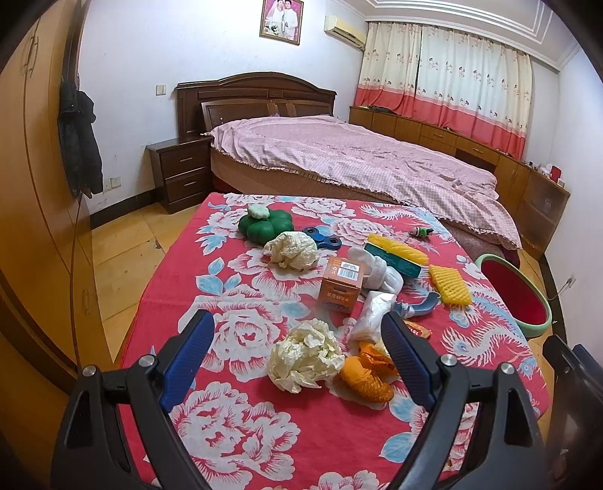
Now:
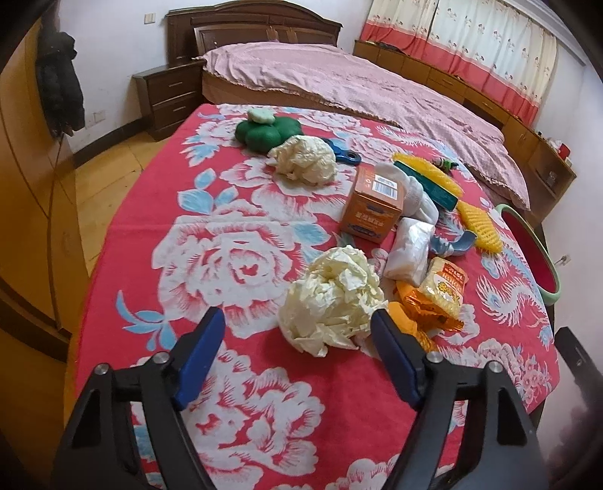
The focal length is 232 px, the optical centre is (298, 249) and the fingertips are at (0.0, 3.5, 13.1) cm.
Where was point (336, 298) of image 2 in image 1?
[303, 353]
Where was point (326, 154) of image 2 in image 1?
[307, 246]
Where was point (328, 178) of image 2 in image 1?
[311, 265]
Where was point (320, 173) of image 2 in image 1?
[303, 261]
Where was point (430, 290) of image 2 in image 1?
[381, 346]
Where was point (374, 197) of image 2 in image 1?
[338, 280]
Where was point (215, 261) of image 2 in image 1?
[224, 330]
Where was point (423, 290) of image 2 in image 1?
[376, 347]
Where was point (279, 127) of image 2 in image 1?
[273, 221]
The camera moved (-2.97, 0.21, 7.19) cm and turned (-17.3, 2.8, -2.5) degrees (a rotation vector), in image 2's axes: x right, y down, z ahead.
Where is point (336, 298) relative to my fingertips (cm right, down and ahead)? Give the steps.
Same point in image 1: (303, 353)
Lens distortion: small
Without the rotation = (303, 353) rotated by (17.3, -2.8, 2.5) degrees = (289, 277)
Parallax in x = 289 − 336 = -47 px
Pixels from centre = 289 − 298 = -9 px
Depth = (focal length × move right − pixels from centre × move ahead) ÷ parallax = (232 × (-2.97) − (-9) × 7.19) ÷ (-47) = (-689.04 − (-64.71)) ÷ (-47) = -624.33 ÷ (-47) = 13.3 cm
Right of the camera = (x − centre x) × depth ÷ focal length = (336 − 298) × 13.3 ÷ 232 = 2.2 cm
Down from the camera = (y − centre y) × depth ÷ focal length = (298 − 249) × 13.3 ÷ 232 = 2.8 cm
Offset = (right, down, depth) − fingertips = (2.2, 2.8, 13.3) − (0.0, 3.5, 13.1) = (2.2, -0.7, 0.2) cm
If I closed now, would that point be between the fingertips? maybe
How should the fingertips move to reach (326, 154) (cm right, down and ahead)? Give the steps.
Same point in image 1: (307, 246)
Lens distortion: small
Without the rotation = (307, 246) rotated by (17.3, -2.8, 2.5) degrees = (297, 174)
Parallax in x = 297 − 326 = -29 px
Pixels from centre = 297 − 298 = -1 px
Depth = (focal length × move right − pixels from centre × move ahead) ÷ parallax = (232 × (-2.97) − (-1) × 7.19) ÷ (-29) = (-689.04 − (-7.19)) ÷ (-29) = -681.85 ÷ (-29) = 23.5 cm
Right of the camera ≈ 3.0 cm
Down from the camera ≈ -10.2 cm
Offset = (right, down, depth) − fingertips = (3.0, -10.2, 23.5) − (0.0, 3.5, 13.1) = (3.0, -13.7, 10.4) cm
If I closed now, would that point be between the fingertips? no
